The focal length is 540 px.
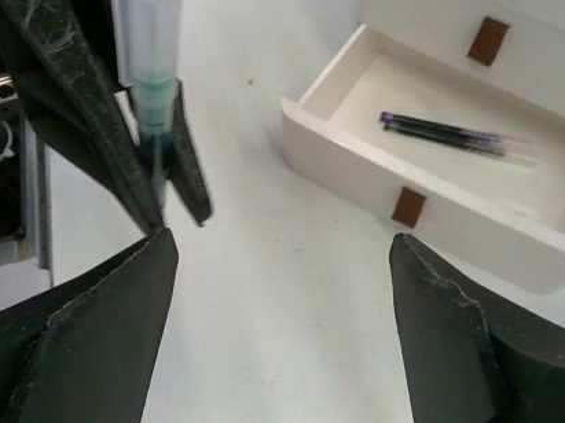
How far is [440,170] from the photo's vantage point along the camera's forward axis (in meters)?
0.49

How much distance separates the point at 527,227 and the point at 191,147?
0.29m

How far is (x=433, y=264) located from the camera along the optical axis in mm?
116

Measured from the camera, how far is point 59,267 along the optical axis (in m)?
0.47

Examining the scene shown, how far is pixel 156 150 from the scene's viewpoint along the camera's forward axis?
167mm

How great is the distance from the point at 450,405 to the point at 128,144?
0.12 meters

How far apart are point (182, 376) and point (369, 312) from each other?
15.3cm

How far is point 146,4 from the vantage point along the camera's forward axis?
10.4 cm

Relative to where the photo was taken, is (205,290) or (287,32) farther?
(287,32)

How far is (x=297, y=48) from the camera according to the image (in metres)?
0.58

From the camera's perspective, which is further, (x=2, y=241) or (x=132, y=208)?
(x=2, y=241)

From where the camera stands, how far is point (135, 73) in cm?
12.7

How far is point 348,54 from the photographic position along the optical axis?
0.48 m

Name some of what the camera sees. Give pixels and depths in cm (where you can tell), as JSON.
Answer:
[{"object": "purple tint", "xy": [450, 135], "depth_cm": 49.9}, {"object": "bottom drawer", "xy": [443, 169]}]

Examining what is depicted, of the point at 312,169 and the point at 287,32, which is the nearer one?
the point at 312,169

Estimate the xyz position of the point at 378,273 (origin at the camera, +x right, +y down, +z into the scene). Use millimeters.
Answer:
(80, 52, 449)

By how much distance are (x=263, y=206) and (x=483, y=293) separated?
1.284 ft

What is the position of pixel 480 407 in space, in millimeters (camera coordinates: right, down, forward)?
(29, 28, 78)
